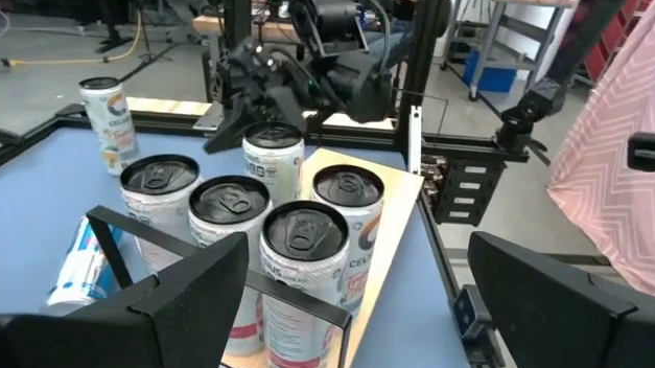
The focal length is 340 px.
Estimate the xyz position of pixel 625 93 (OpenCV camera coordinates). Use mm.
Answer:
(1655, -502, 1860)

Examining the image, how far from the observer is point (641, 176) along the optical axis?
173.7cm

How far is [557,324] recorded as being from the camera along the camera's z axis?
0.071 meters

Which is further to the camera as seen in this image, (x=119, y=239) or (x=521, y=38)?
(x=521, y=38)

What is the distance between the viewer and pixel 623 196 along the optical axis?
6.001ft

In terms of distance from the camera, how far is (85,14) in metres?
4.619

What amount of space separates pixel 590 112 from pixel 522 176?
63.2 centimetres

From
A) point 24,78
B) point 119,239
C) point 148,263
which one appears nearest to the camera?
point 148,263

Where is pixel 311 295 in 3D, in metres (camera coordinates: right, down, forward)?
(-0.010, 0.067, 0.202)

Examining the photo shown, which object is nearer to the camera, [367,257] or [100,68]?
[367,257]

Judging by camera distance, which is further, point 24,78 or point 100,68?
point 100,68

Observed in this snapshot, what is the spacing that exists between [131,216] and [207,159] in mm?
424

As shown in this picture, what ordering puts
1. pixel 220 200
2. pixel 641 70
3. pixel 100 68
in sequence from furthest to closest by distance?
pixel 100 68 → pixel 641 70 → pixel 220 200

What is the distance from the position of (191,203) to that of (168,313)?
172mm

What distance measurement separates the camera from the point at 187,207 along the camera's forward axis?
0.238 metres

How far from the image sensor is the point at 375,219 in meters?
0.249

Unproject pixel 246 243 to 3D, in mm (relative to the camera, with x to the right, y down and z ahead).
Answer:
(-25, 18, 104)

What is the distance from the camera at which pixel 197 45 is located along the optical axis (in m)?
4.865

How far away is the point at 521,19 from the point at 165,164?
170.47 inches

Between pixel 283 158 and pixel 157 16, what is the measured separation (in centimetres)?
572.8

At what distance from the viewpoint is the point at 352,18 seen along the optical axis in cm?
41.8

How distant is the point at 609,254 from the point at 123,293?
2399 mm

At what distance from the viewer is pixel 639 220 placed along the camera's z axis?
1.724 m
